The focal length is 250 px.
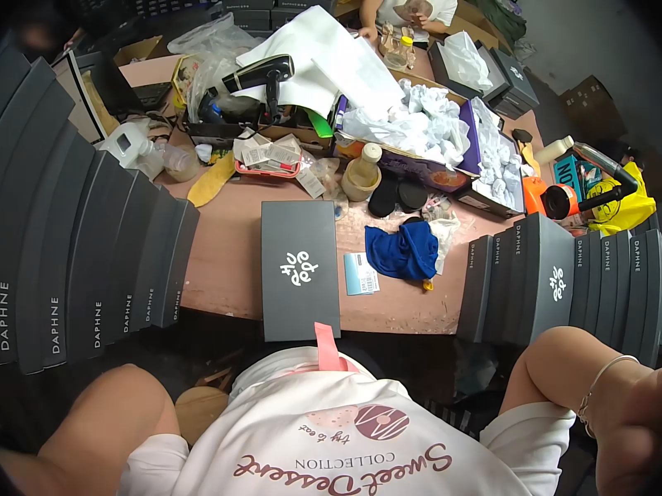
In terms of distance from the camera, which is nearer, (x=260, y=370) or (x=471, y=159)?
(x=260, y=370)

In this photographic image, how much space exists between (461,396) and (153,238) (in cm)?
125.3

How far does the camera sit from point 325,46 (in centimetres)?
53.9

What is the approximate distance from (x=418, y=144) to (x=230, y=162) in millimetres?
499

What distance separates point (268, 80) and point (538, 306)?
0.78m

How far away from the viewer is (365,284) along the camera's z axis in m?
0.63

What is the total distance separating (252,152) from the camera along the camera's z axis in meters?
0.57

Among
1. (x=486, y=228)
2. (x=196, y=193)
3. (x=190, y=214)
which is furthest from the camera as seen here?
(x=486, y=228)

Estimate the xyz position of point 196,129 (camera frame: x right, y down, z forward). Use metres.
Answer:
(-0.348, -0.310, 0.540)

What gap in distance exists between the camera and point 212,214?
61.2 centimetres

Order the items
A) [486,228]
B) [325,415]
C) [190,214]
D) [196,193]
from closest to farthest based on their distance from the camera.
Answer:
[325,415] < [190,214] < [196,193] < [486,228]

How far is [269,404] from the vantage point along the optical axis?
0.834ft

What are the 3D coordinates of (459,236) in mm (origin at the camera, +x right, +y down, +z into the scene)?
(390, -35, 704)

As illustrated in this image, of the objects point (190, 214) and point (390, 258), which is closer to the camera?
point (190, 214)

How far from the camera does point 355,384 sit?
309 millimetres

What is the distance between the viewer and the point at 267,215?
20.97 inches

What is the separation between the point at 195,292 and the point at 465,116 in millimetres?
921

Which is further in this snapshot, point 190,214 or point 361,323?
point 361,323

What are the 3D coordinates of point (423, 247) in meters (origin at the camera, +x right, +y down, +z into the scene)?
(0.228, -0.002, 0.601)

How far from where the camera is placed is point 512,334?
1.411 feet

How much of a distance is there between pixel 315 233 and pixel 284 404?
35.6 cm

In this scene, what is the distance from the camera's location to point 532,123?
2.876ft

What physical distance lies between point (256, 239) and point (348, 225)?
236mm
